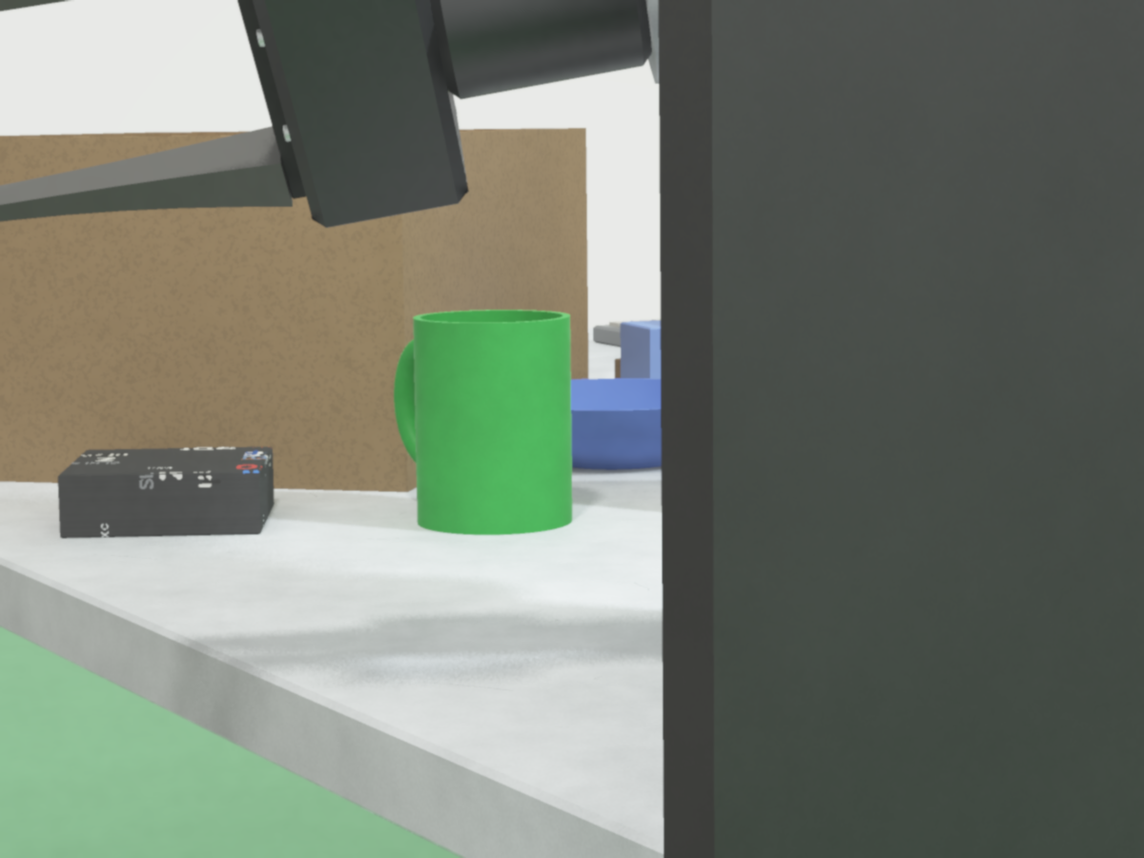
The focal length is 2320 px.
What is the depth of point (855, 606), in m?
0.549
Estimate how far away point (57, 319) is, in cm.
113.8
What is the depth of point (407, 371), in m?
1.062
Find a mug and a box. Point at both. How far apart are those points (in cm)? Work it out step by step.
Mug: at (488, 420), depth ≈ 98.6 cm
Box: at (167, 492), depth ≈ 99.6 cm
Offset in the image plane ≈ 14.2 cm
Depth offset = 99.6 - 98.6 = 1.0 cm
Distance = √(offset in the image plane² + depth offset²) = √(14.2² + 1.0²) = 14.2 cm
